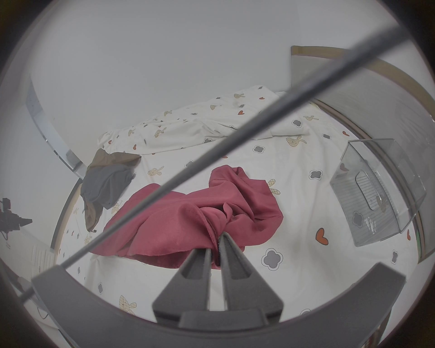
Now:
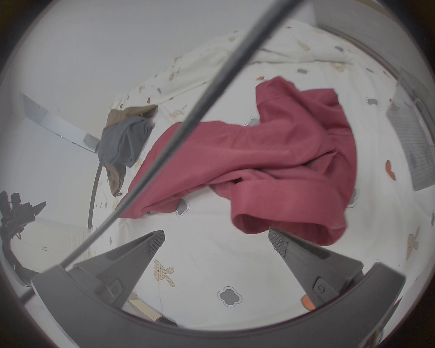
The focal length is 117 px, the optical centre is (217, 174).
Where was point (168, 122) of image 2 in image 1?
[146, 178]
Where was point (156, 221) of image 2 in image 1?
[124, 264]
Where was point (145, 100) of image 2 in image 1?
[131, 146]
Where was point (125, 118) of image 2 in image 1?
[110, 163]
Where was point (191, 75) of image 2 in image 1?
[172, 138]
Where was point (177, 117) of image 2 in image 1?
[154, 176]
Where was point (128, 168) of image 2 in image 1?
[105, 209]
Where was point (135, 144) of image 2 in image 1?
[115, 190]
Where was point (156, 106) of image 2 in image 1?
[140, 157]
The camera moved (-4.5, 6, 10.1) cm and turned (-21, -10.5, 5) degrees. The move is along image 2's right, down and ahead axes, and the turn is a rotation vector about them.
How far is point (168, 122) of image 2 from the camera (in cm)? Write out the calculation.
Match in image 1: (146, 178)
Lens distortion: too large to triangulate
Estimated depth ≈ 41.8 cm
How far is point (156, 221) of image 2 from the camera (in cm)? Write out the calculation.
Match in image 1: (124, 264)
Lens distortion: too large to triangulate
Estimated depth ≈ 28.6 cm
